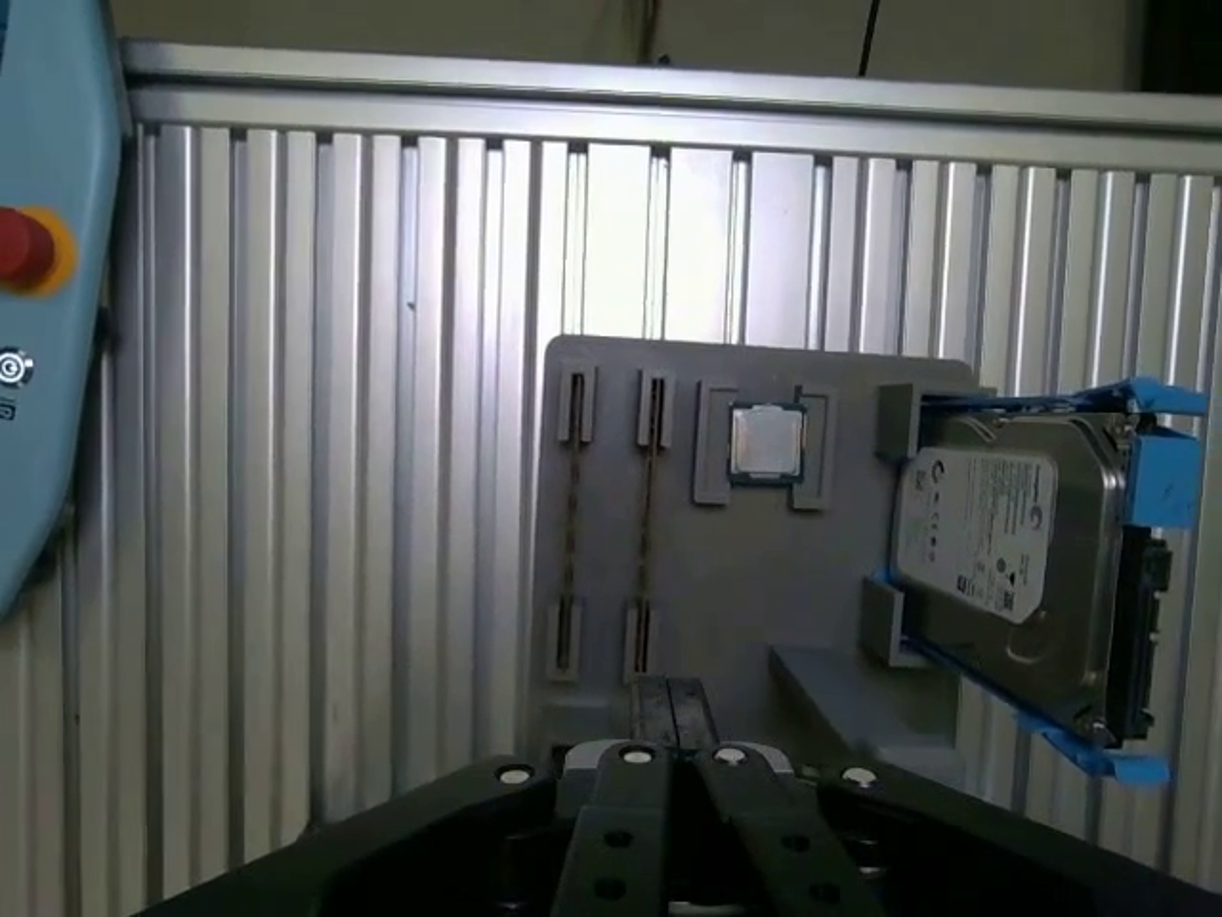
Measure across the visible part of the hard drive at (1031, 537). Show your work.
Real span: about 10.0 cm
Opposite edges: (1027, 707), (1035, 413)
Span in the image = sqrt((1035 - 1027)^2 + (707 - 413)^2) = 294 px
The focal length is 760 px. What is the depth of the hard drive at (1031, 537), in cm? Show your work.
Depth = focal length * real span / span in the image = 760 * 10.0 / 294 = 25.9 cm
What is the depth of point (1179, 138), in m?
0.36
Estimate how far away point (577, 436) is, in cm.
35.0
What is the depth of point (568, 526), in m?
0.36
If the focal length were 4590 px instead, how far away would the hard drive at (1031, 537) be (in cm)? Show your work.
Depth = focal length * real span / span in the image = 4590 * 10.0 / 294 = 156.1 cm
